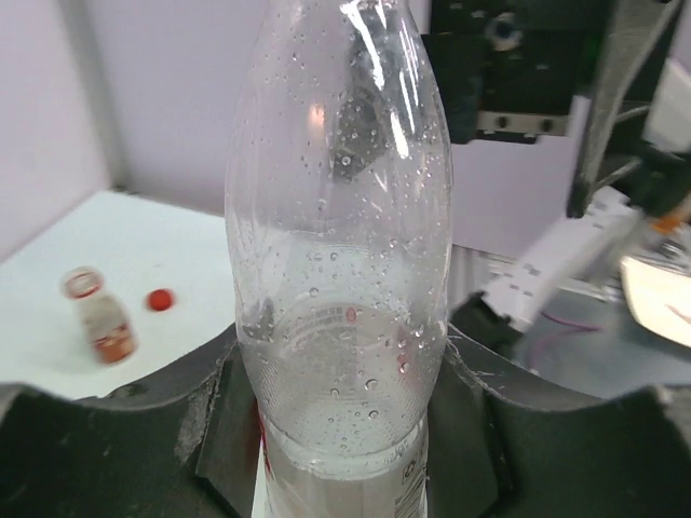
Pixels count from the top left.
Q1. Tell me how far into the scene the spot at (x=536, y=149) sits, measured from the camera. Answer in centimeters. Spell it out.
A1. seventy-two centimetres

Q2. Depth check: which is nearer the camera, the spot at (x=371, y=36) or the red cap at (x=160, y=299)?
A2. the spot at (x=371, y=36)

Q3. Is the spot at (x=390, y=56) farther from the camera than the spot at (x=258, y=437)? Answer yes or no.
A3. no

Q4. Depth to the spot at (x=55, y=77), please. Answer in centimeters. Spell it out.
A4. seventy-four centimetres

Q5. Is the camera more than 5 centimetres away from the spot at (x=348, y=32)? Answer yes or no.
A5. yes

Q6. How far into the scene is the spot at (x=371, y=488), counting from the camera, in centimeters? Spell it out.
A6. ten centimetres

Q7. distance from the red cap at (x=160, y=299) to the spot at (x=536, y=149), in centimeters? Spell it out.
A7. sixty-seven centimetres

